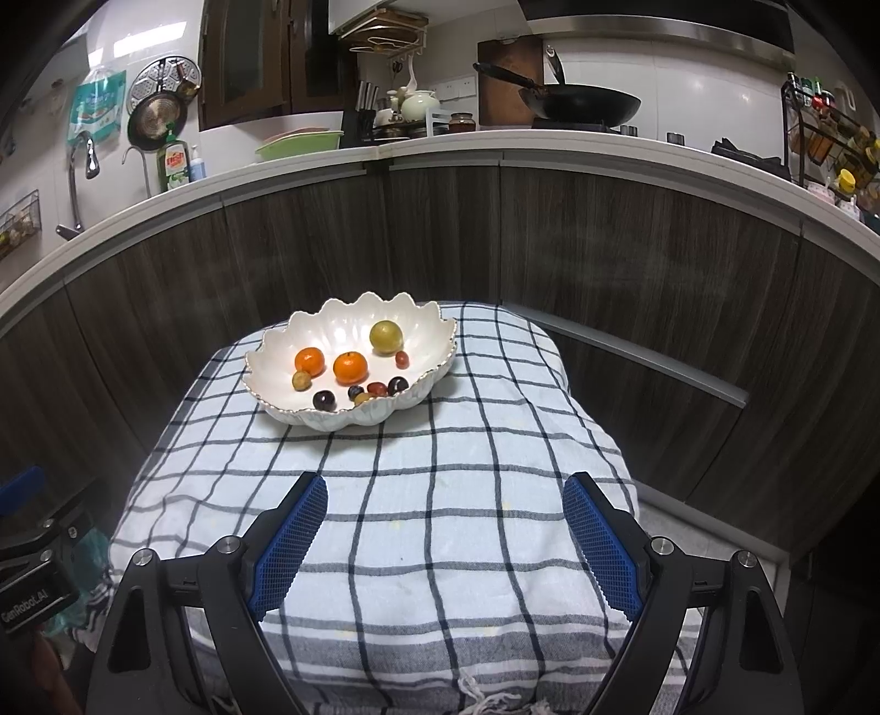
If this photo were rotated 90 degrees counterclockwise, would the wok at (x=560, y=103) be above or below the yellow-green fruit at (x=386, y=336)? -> above
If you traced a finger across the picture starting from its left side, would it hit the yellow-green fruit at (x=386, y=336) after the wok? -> no
